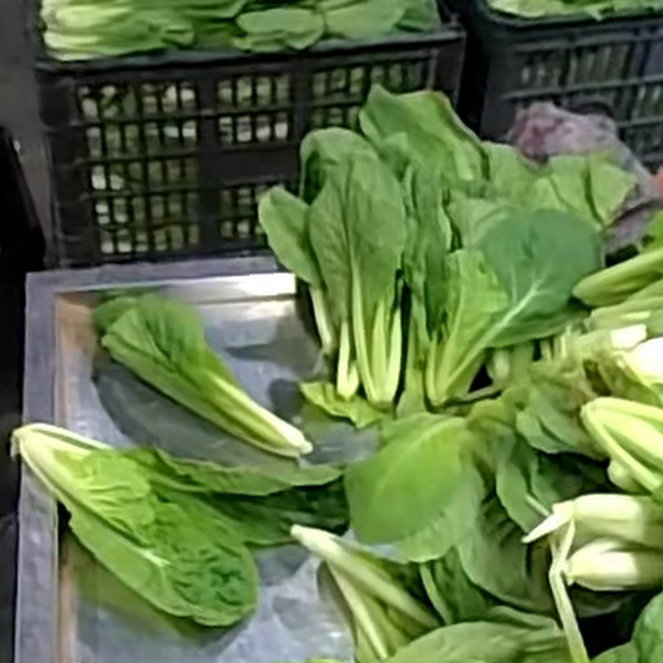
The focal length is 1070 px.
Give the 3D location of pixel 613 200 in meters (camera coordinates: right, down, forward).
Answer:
(0.162, -0.074, 0.650)

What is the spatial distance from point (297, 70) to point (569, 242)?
2.138 ft

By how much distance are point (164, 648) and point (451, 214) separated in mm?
297

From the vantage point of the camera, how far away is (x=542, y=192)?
0.67 metres

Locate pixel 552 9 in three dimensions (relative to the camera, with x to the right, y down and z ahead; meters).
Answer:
(0.245, -0.356, 1.281)

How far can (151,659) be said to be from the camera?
0.51m

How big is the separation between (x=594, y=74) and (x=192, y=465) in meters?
0.92

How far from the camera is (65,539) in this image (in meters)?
0.55

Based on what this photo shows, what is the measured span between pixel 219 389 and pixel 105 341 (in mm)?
87

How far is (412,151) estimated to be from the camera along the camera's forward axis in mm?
641

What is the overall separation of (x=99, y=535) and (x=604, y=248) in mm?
344

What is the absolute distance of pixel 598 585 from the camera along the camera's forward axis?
16.91 inches

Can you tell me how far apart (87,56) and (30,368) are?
622 millimetres

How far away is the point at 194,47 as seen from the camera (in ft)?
3.90

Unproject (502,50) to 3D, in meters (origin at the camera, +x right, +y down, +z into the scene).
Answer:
(0.189, -0.310, 1.269)

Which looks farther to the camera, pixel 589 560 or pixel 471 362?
pixel 471 362

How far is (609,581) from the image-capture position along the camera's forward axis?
427mm

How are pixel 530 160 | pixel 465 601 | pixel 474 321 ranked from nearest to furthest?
pixel 465 601 < pixel 474 321 < pixel 530 160

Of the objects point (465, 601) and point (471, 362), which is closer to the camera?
point (465, 601)

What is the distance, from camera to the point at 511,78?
128.8 cm

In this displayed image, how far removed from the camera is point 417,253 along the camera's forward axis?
613 mm

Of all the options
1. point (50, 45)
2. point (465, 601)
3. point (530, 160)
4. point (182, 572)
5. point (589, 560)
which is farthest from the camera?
point (50, 45)

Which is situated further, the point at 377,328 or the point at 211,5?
the point at 211,5
